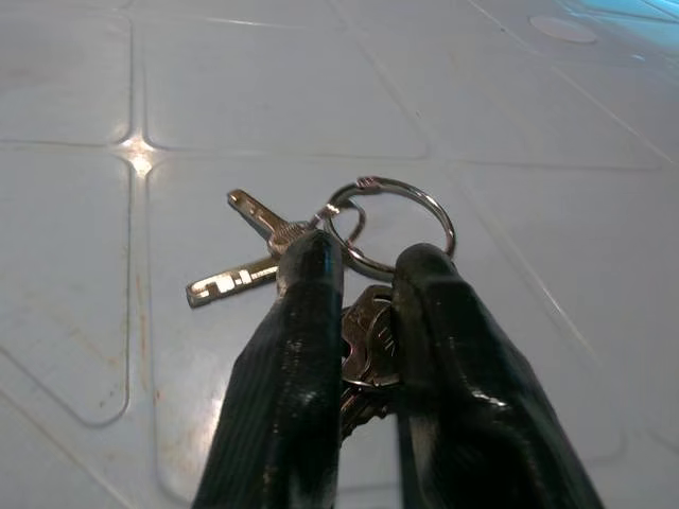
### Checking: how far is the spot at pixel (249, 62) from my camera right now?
19.5 centimeters

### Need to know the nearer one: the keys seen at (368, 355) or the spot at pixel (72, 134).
the keys seen at (368, 355)

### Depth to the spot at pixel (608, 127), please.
21.6 centimeters

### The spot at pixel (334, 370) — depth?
6.5 centimeters

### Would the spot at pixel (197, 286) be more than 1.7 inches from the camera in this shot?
yes

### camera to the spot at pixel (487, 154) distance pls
17.7 centimeters

